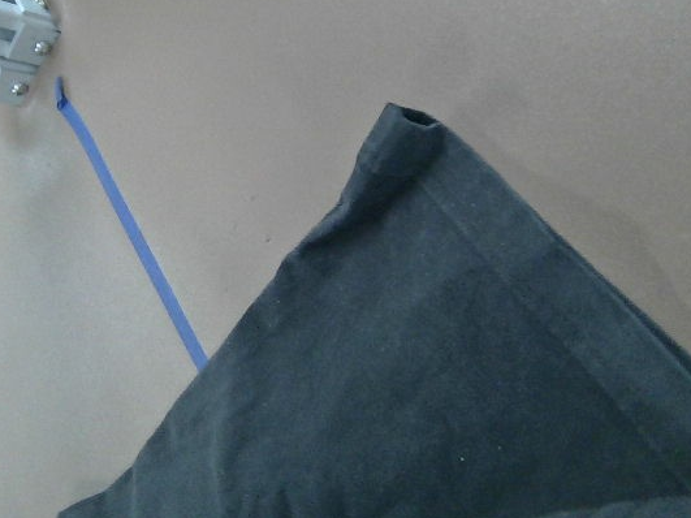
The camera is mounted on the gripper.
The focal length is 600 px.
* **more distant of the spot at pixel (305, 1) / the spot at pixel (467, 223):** spot at pixel (305, 1)
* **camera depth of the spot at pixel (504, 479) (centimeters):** 20.7
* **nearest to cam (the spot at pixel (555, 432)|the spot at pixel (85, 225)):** spot at pixel (555, 432)
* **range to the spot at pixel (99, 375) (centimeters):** 34.6
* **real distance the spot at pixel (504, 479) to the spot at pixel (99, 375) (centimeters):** 24.2
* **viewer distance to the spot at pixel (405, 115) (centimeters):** 22.4
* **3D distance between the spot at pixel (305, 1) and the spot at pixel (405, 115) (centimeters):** 7.4
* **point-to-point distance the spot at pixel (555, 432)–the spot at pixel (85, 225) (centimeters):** 27.7
